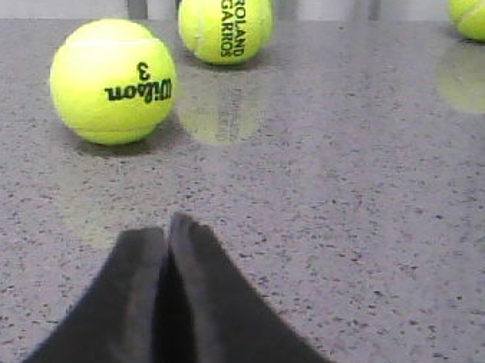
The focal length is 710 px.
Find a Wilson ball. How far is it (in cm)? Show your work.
Location: (114, 82)
Edges: (49, 81), (175, 81)
Apparent span = 175 − 49 = 126 px
Physical span ≈ 6.4 cm
Depth = focal length × physical span / apparent span = 710 × 6.4 / 126 = 36.1 cm
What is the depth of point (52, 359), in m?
0.075
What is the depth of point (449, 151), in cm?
37.5
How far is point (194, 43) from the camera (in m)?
0.489
